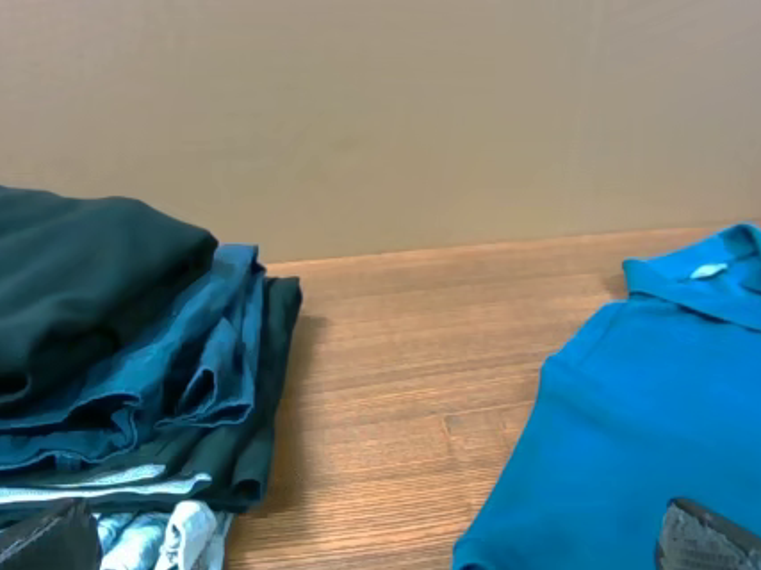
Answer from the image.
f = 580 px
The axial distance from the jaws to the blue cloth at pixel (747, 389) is 0.257 m.
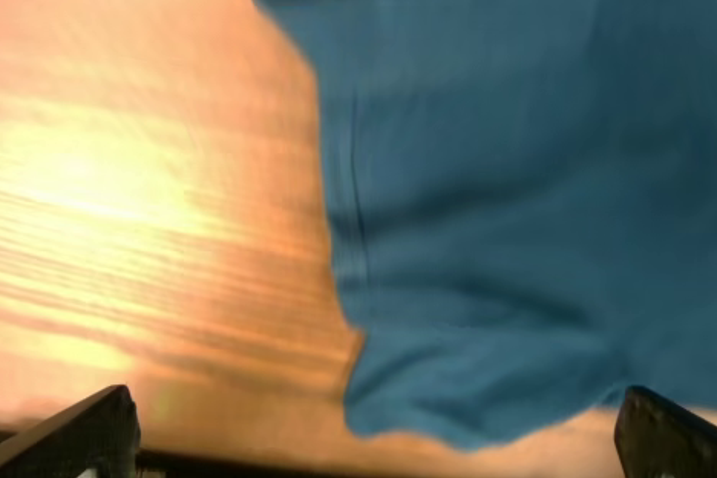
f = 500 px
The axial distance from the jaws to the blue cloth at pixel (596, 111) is 0.172 m.
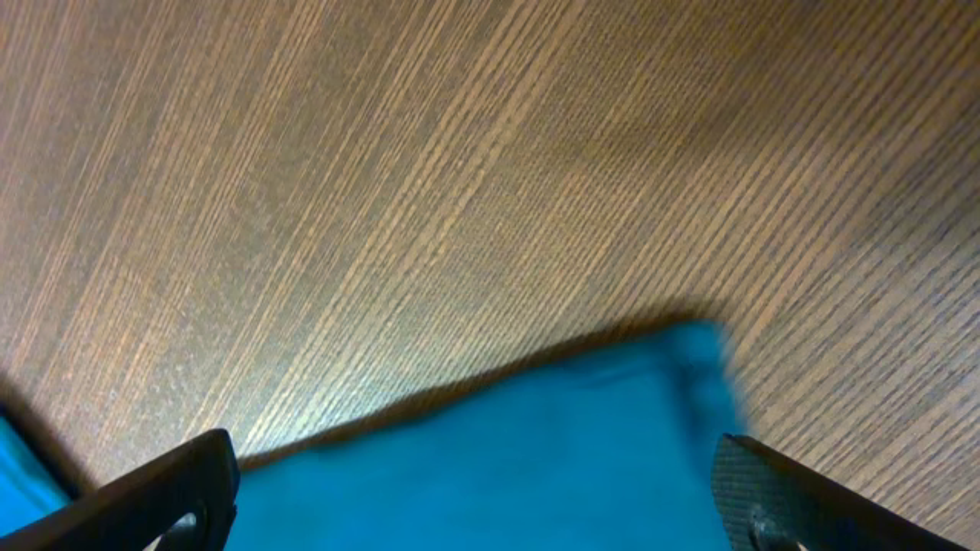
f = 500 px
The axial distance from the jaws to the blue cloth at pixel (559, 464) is 0.060 m.
